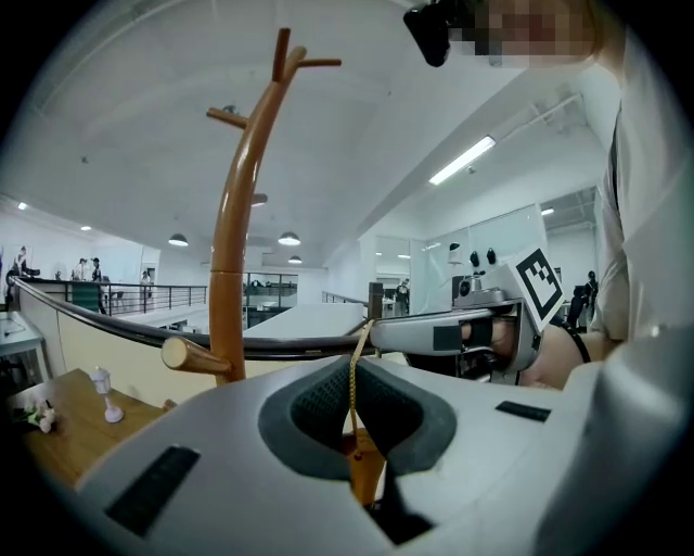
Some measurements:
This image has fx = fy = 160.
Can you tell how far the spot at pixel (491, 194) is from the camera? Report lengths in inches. 78.4 in
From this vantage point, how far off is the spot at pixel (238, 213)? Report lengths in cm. 13.7 cm
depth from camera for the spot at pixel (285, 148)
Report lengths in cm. 239.7 cm
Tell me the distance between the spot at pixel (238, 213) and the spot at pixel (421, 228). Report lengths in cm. 421.6 cm
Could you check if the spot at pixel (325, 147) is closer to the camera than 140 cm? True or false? False
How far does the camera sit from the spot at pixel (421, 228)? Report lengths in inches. 147.7 in
